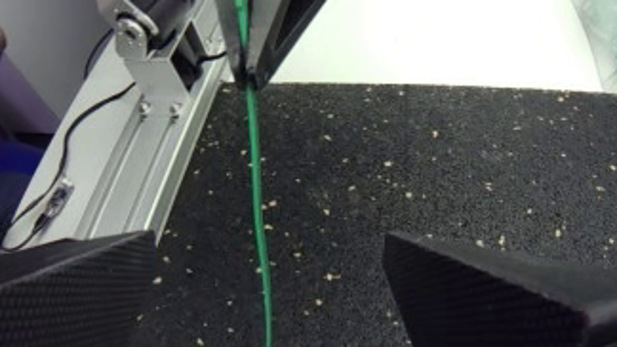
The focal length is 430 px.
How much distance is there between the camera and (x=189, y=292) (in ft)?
1.132

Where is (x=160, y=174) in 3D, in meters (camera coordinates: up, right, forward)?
(-0.002, -0.138, 0.390)

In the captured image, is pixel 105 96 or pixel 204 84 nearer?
pixel 204 84

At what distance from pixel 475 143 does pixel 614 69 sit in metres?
0.180

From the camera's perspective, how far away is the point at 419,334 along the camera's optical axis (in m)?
0.090

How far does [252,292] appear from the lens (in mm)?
337

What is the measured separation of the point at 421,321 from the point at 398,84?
36.2 cm

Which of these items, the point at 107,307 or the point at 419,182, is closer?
the point at 107,307

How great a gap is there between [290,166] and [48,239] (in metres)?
0.277

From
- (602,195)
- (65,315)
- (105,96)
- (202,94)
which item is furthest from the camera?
(105,96)

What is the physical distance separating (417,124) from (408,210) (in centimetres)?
8.9

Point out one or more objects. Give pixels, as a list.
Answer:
- tie (261, 246)

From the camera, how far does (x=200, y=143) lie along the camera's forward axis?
1.414 feet

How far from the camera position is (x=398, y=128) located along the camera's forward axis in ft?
1.300

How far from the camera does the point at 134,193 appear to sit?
0.385 meters

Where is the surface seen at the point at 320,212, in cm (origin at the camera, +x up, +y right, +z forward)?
(-3.3, 1.1, 36.4)

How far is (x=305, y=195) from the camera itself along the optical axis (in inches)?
14.83

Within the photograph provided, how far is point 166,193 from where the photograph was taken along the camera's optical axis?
38.9 cm
